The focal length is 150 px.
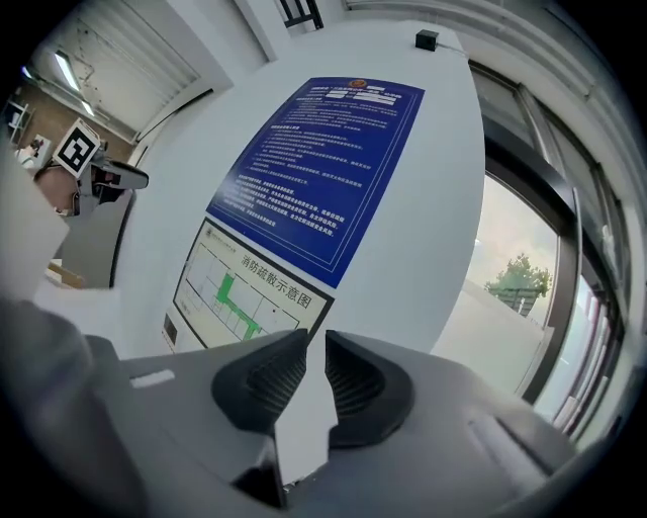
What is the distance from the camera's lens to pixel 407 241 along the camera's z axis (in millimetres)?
168

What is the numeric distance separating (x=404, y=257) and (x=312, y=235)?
11.6cm

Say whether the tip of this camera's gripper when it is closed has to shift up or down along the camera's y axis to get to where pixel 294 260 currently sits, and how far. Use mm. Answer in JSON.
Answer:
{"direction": "up", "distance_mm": 48}

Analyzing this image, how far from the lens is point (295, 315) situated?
185 mm

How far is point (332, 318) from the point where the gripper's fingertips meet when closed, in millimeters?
74

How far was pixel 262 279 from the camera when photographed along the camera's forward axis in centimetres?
20.4

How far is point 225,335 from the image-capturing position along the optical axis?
0.678ft

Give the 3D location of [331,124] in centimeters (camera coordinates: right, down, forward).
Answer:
(1.6, -23.2, 22.0)

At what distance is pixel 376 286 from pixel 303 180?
17.8cm

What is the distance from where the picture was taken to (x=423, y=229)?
0.166 m

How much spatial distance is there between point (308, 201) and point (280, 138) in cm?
16.7

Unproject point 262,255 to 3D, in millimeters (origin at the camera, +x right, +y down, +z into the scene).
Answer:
(-85, -2, 210)

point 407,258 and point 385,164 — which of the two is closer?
point 407,258

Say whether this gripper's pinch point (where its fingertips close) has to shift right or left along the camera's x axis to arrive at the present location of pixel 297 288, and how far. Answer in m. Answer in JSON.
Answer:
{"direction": "left", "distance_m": 0.024}

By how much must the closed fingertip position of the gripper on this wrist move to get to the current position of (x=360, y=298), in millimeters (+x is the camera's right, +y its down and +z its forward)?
(52, -4, 65)

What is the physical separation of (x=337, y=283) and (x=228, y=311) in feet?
0.577

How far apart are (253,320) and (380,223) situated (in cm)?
21.6

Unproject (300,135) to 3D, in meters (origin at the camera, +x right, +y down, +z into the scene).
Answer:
(-0.038, -0.219, 0.232)

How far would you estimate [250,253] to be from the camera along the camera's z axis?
216 mm

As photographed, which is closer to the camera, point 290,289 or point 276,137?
point 290,289

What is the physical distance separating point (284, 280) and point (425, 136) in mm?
312

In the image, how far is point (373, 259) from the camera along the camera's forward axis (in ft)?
0.572

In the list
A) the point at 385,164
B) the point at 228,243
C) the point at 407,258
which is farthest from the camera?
the point at 228,243

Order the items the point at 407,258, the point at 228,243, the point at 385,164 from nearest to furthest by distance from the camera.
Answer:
the point at 407,258
the point at 385,164
the point at 228,243

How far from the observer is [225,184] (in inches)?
10.21

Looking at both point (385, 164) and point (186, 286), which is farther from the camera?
point (186, 286)

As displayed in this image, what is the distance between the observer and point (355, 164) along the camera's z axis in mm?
196
